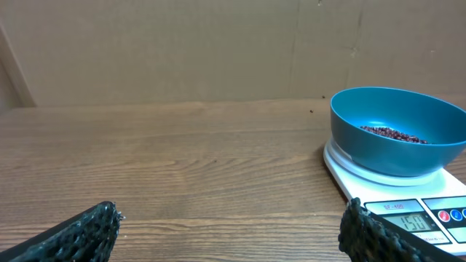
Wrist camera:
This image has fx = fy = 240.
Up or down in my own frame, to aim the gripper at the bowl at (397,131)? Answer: down
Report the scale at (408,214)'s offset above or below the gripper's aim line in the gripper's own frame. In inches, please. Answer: down by 5.2
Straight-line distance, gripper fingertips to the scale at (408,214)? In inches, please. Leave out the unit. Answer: 10.8
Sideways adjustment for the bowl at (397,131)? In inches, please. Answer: right by 10.3
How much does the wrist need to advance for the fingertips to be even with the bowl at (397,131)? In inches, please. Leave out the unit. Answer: 10.6
